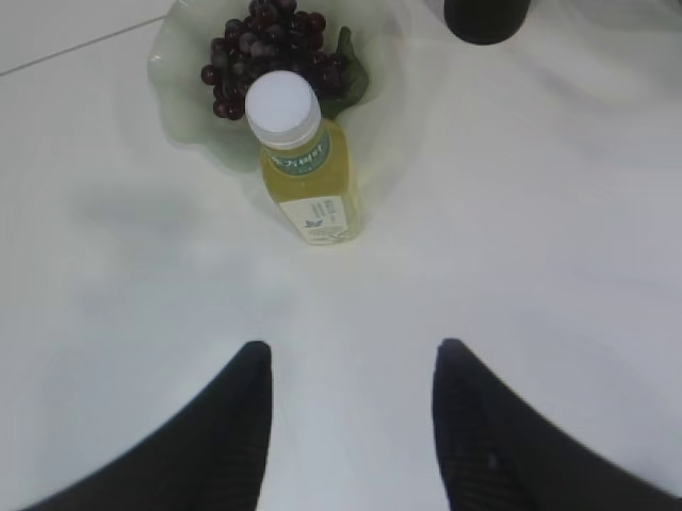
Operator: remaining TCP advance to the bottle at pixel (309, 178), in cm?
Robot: 22.9
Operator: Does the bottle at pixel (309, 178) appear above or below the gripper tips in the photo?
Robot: above
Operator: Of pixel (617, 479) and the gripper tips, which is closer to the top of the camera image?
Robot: the gripper tips
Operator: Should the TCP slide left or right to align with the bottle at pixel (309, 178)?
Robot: left
